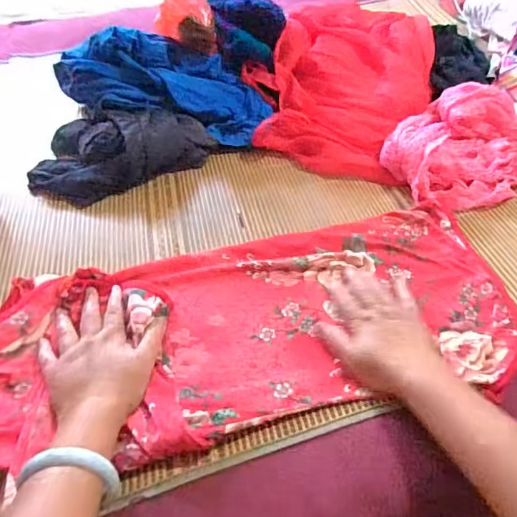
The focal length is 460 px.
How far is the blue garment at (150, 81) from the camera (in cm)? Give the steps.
Edge pixels: (61, 54), (270, 115)
Real size ≈ 37.5 cm
Apparent size = sqrt((270 - 61)^2 + (115 - 54)^2) = 218 px
Depth = focal length * real size / apparent size = 460 * 37.5 / 218 = 79.1 cm
